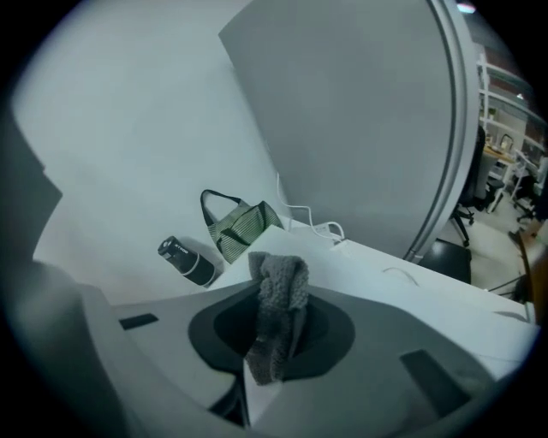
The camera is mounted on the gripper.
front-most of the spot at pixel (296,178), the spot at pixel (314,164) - The spot at pixel (314,164)
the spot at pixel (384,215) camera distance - 31.0cm
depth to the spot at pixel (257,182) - 50.2cm
